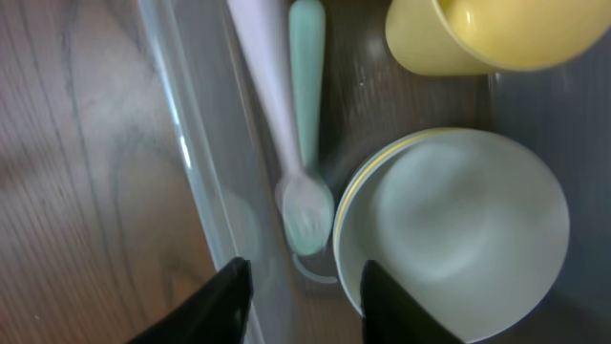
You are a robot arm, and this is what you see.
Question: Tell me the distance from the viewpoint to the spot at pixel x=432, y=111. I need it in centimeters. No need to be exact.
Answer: approx. 21 cm

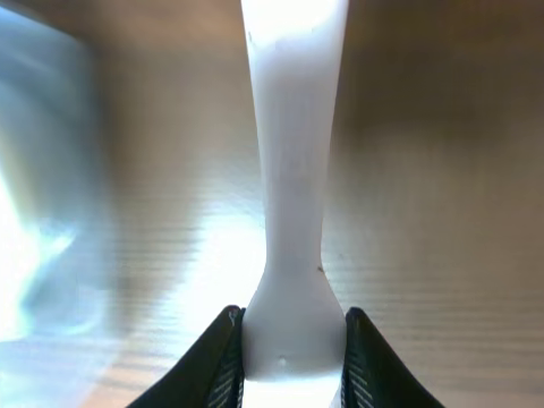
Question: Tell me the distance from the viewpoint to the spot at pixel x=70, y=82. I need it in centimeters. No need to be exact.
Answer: approx. 18 cm

